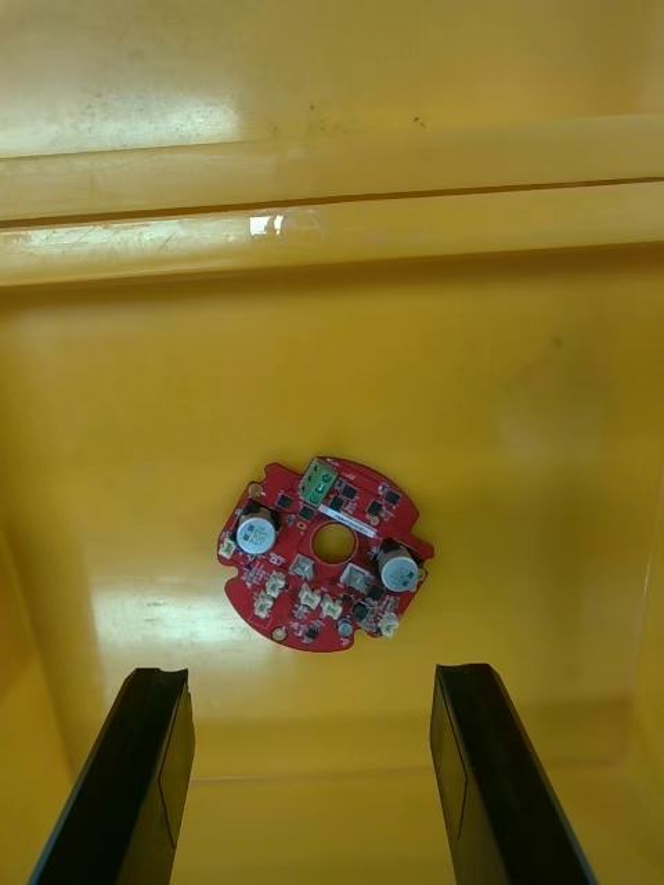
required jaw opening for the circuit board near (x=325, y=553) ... 9 centimetres
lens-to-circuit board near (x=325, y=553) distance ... 24 centimetres
